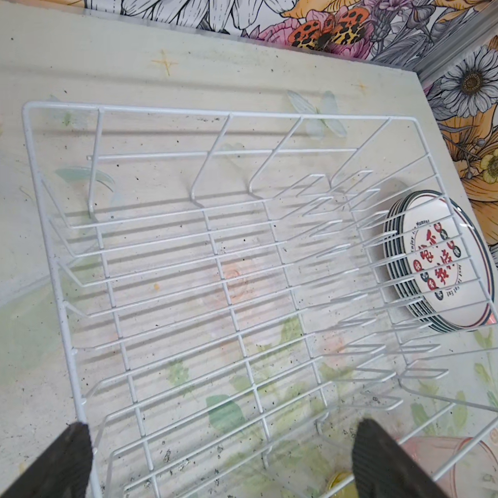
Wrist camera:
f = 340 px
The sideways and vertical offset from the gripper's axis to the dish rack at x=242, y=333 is 2.2 centimetres right and 15.5 centimetres down.
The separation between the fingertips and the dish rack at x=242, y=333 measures 27.8 centimetres.
